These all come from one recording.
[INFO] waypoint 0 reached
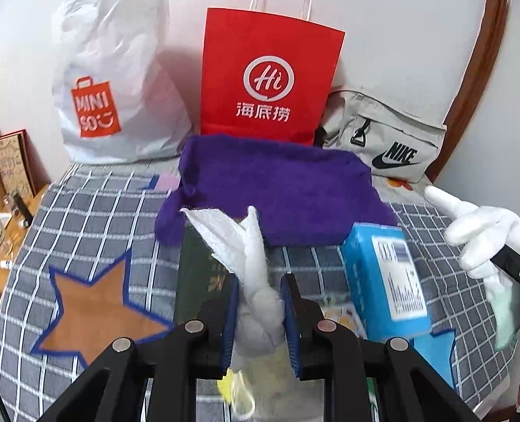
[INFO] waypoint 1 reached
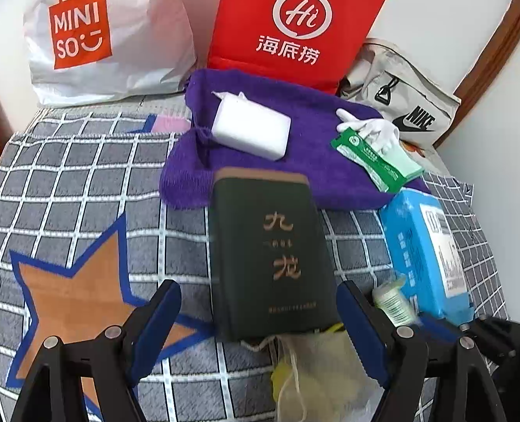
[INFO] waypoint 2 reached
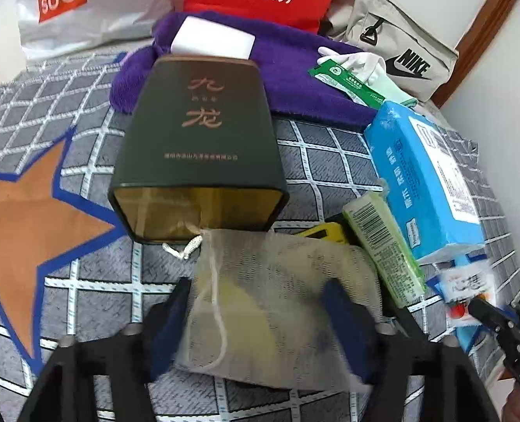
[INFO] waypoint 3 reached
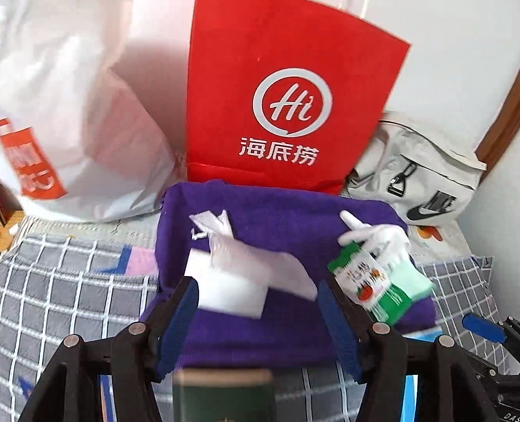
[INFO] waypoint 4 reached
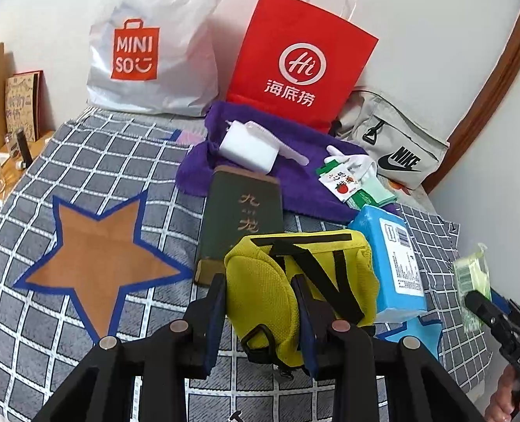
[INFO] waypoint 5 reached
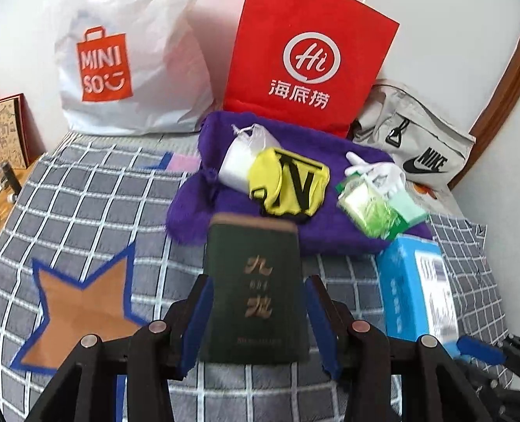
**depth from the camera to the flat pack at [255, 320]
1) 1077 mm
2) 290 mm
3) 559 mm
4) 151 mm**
4

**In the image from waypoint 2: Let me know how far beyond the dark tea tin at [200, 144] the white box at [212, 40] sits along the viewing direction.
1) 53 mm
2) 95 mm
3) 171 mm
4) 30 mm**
2

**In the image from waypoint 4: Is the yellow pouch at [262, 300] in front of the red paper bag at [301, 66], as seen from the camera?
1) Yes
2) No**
1

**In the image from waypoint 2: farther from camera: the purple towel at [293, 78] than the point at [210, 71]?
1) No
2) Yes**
2

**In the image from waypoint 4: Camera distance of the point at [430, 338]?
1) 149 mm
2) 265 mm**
2

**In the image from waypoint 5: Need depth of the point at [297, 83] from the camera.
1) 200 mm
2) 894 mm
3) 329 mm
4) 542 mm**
3

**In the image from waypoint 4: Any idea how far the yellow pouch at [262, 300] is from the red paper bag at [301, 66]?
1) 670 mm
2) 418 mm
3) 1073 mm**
2

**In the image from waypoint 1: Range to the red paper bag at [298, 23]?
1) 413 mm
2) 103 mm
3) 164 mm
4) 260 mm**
4

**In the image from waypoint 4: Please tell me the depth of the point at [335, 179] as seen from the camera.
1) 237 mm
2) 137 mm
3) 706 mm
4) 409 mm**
4

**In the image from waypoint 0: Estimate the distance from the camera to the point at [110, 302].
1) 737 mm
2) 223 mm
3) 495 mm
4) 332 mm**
2

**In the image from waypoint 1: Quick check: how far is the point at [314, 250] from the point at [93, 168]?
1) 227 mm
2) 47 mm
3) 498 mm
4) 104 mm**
1

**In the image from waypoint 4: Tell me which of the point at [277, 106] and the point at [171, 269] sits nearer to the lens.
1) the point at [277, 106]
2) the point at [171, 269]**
2

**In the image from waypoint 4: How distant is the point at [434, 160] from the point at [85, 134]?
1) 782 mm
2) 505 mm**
1

